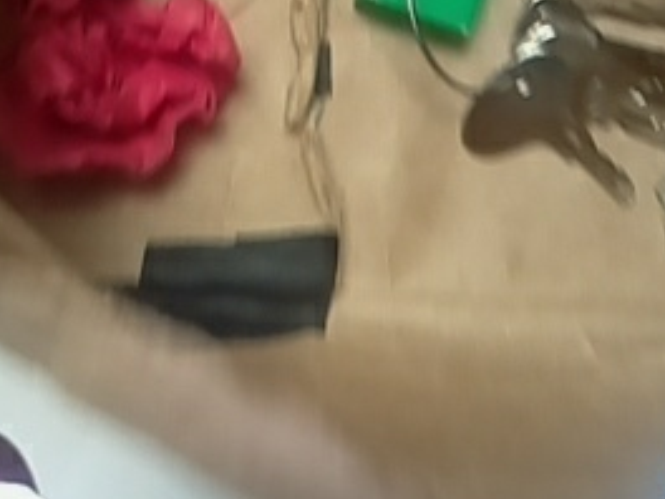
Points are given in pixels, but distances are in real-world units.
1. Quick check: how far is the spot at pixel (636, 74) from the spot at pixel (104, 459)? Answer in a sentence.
The straight-line distance between the spot at pixel (636, 74) and the spot at pixel (104, 459) is 0.171 meters.
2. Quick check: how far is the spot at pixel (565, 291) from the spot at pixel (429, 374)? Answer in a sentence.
The straight-line distance between the spot at pixel (565, 291) and the spot at pixel (429, 374) is 0.043 meters.
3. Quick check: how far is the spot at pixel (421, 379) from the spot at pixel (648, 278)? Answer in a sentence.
The straight-line distance between the spot at pixel (421, 379) and the spot at pixel (648, 278) is 0.067 meters.
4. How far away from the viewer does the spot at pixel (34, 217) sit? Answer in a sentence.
In this image, the depth of the spot at pixel (34, 217) is roughly 0.208 meters.
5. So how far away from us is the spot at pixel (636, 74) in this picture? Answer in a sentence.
In this image, the depth of the spot at pixel (636, 74) is roughly 0.214 meters.
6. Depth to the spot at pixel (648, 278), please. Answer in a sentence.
From the lens, the spot at pixel (648, 278) is about 0.220 meters away.
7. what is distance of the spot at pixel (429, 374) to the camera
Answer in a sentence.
The photo places the spot at pixel (429, 374) at a depth of 0.214 meters.
